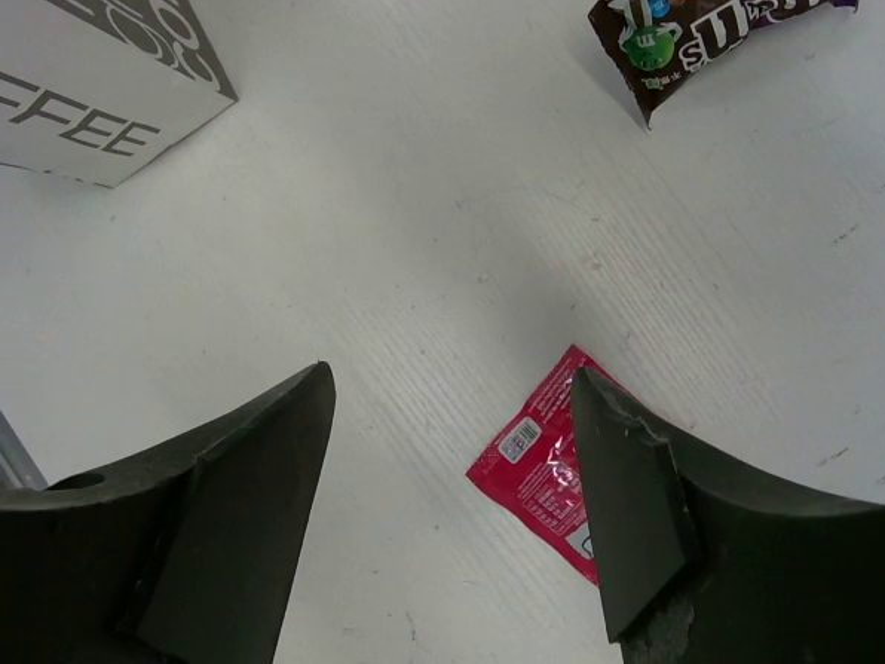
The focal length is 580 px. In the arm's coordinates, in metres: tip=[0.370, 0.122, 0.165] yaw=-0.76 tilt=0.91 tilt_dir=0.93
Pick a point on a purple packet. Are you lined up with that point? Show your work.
Purple packet: at (671, 21)
Spot straight below the gripper: (508, 352)
Error right in the image ≈ 0.073 m
Error up in the image ≈ 0.144 m
Image right, in the arm's axes = (cos(yaw), sin(yaw)) = (cos(-0.76), sin(-0.76)) = (0.725, -0.689)
Image up, in the arm's axes = (-sin(yaw), cos(yaw)) = (0.689, 0.725)
Move = error right · image right + error up · image up = 0.073 · (0.725, -0.689) + 0.144 · (0.689, 0.725) = (0.152, 0.054) m
Goal = tip + move = (0.370, 0.122) + (0.152, 0.054) = (0.522, 0.176) m
Distance to move = √(0.152² + 0.054²) = 0.161 m
Lined up (within 0.02 m)? 0.161 ≥ 0.02, so no
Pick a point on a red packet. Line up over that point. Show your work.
Red packet: at (526, 470)
Spot straight below the gripper: (508, 352)
Error right in the image ≈ 0.011 m
Error up in the image ≈ -0.059 m
Image right, in the arm's axes = (cos(yaw), sin(yaw)) = (cos(-0.76), sin(-0.76)) = (0.725, -0.689)
Image up, in the arm's axes = (-sin(yaw), cos(yaw)) = (0.689, 0.725)
Move = error right · image right + error up · image up = 0.011 · (0.725, -0.689) + (-0.059) · (0.689, 0.725) = (-0.033, -0.050) m
Goal = tip + move = (0.370, 0.122) + (-0.033, -0.050) = (0.337, 0.072) m
Distance to move = √((-0.033)² + (-0.050)²) = 0.060 m
Lined up to begin with (within 0.02 m)? 0.060 ≥ 0.02, so no
